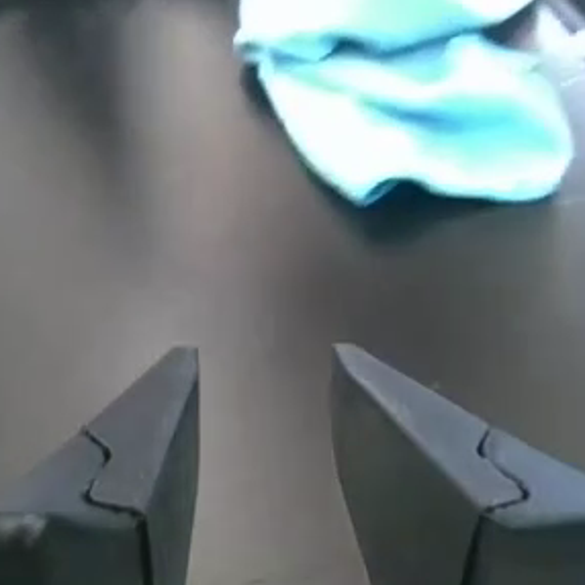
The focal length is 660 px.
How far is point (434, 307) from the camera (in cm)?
28.5
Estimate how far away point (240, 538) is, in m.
0.230
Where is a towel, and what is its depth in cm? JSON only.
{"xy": [412, 103], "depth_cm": 34.5}
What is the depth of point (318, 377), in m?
0.269
